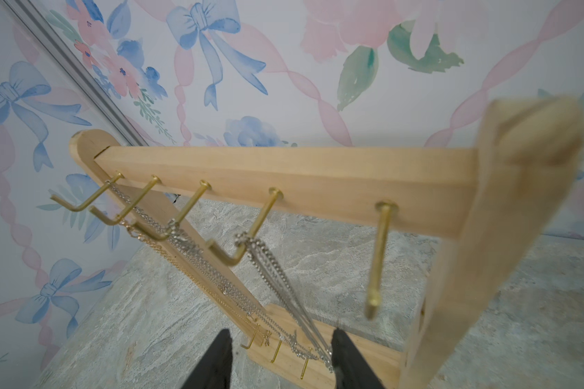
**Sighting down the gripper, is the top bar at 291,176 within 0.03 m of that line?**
no

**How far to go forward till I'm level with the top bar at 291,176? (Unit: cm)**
about 1.5 cm

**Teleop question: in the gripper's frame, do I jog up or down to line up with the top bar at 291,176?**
up

